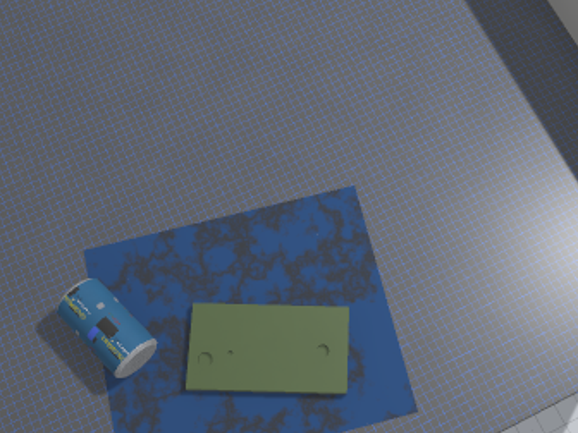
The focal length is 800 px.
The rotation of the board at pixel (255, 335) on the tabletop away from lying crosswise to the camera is 3 degrees.
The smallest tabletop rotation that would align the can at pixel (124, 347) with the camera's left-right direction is 46 degrees.
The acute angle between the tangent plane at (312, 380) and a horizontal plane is 0 degrees.
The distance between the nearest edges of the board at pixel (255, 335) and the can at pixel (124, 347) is 0.04 m.
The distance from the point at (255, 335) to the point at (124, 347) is 0.16 m.
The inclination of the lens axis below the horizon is 70 degrees.
